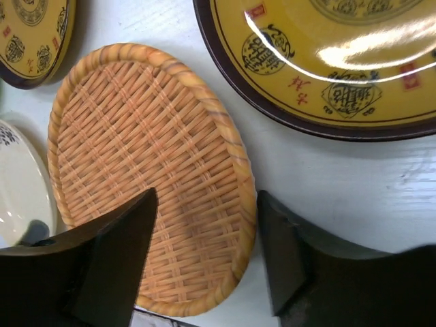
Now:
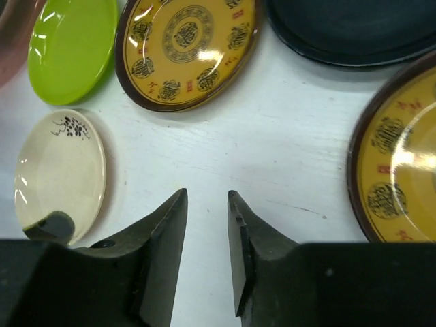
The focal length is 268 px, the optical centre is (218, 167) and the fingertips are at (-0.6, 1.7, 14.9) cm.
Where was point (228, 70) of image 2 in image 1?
out of view
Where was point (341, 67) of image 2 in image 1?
out of view
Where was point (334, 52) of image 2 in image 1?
out of view
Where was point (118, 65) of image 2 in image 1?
out of view
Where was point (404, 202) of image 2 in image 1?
[287, 42]
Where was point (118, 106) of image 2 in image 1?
[21, 99]
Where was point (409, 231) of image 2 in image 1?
[302, 76]
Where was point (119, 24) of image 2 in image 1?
out of view
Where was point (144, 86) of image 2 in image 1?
[23, 67]
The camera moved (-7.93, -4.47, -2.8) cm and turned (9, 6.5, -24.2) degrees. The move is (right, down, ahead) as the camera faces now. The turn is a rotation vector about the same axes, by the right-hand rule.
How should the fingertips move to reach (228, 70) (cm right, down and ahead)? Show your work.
Same point in image 1: out of view, so can't triangulate
Estimated depth ≈ 21.7 cm
Right of the camera = (x − centre x) × depth / focal length = (228 − 218) × 21.7 / 268 = 0.8 cm
Down from the camera = (y − centre y) × depth / focal length = (70 − 167) × 21.7 / 268 = -7.9 cm
From the fingertips = (right, down, depth) − fingertips = (0.8, -7.9, 21.7) − (-0.6, 1.7, 14.9) = (1.4, -9.6, 6.8) cm
Between the fingers? no
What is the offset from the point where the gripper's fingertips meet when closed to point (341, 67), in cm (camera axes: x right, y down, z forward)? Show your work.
Same point in image 1: out of view, so can't triangulate
Estimated depth ≈ 17.5 cm
Right of the camera ≈ 8.2 cm
Down from the camera ≈ -6.6 cm
From the fingertips = (right, down, depth) − fingertips = (8.2, -6.6, 17.5) − (-0.6, 1.7, 14.9) = (8.8, -8.3, 2.6) cm
Between the fingers? no
